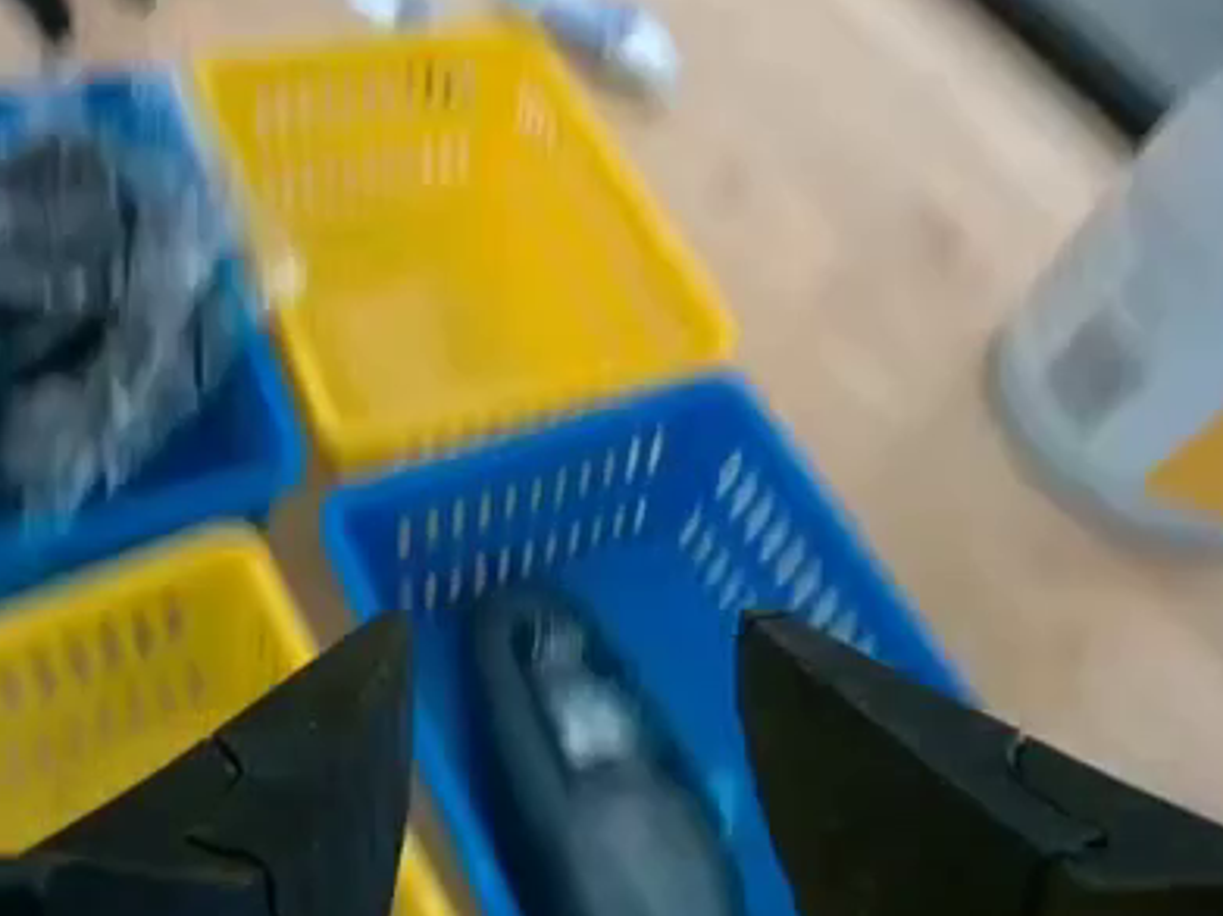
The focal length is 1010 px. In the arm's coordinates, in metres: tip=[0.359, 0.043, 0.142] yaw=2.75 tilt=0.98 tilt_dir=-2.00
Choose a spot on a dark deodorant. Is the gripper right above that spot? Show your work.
Dark deodorant: at (598, 801)
Where the gripper would land: (497, 862)
Offset right in the picture ≈ 0.022 m
Offset up in the picture ≈ 0.017 m
Picture right, in the arm's axes = (cos(yaw), sin(yaw)) = (cos(2.75), sin(2.75)) = (-0.924, 0.382)
Picture up, in the arm's axes = (-sin(yaw), cos(yaw)) = (-0.382, -0.924)
Move = offset right · picture right + offset up · picture up = 0.022 · (-0.924, 0.382) + 0.017 · (-0.382, -0.924) = (-0.027, -0.007) m
Target = tip + move = (0.359, 0.043) + (-0.027, -0.007) = (0.332, 0.036) m
Length of the move = √((-0.027)² + (-0.007)²) = 0.028 m
Lined up (within 0.02 m)? 0.028 ≥ 0.02, so no
